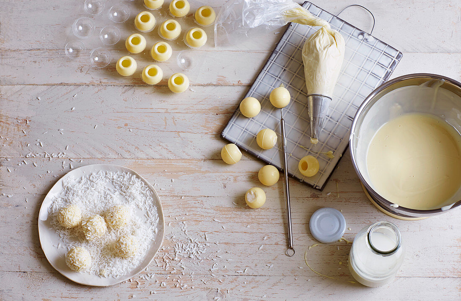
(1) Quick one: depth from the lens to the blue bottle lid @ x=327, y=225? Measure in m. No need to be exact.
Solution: 0.67 m.
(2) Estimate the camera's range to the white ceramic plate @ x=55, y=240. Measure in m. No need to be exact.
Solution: 0.67 m.
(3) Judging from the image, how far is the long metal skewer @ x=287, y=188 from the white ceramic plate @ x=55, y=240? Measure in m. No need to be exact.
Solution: 0.30 m.
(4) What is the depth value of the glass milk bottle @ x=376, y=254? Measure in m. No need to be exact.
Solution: 0.60 m.
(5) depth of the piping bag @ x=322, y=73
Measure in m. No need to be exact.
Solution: 0.66 m.
